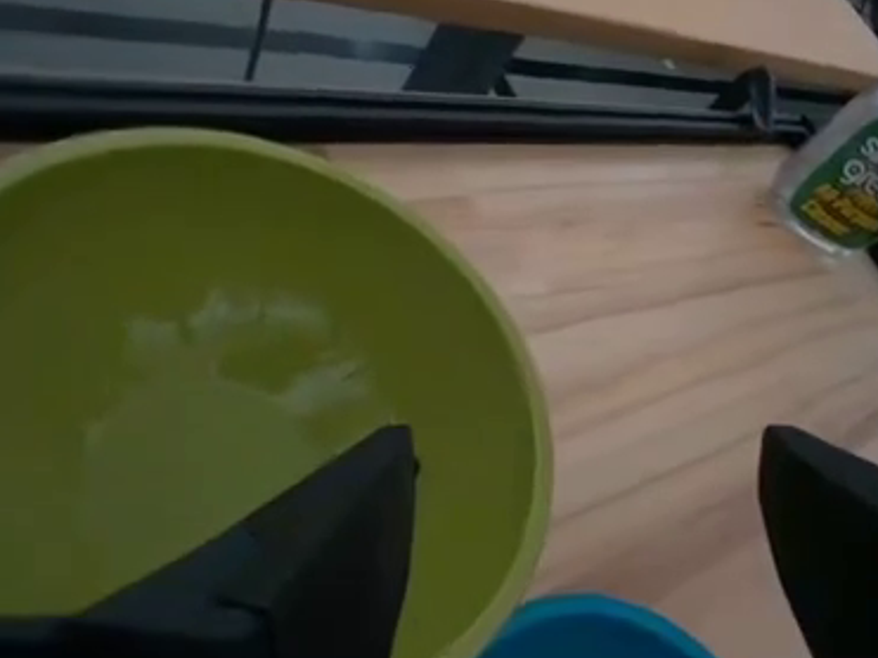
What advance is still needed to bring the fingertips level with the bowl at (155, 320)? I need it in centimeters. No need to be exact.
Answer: 17 centimeters more.
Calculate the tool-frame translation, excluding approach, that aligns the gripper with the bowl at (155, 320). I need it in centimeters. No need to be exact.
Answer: Go 15 centimeters to the left and 4 centimeters down.
